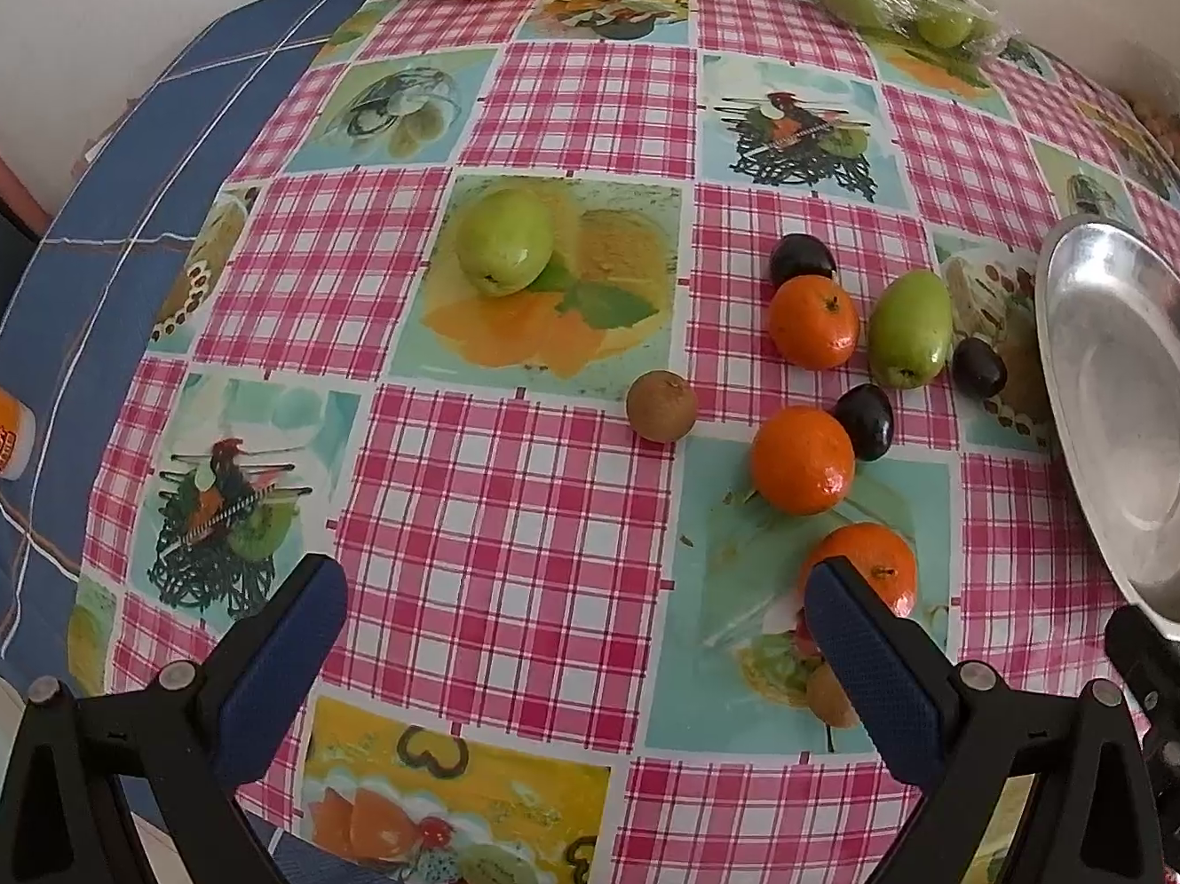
Question: Suppose a coordinate system puts the oblong green fruit at 913,329 at a lower x than the round green fruit at 504,240. Toward which image side, left or right, does x increase?
Answer: left

Question: If this image were shown on a transparent display and viewed from its back, is the round green fruit at 504,240 to the left or right of the oblong green fruit at 913,329?
Answer: right

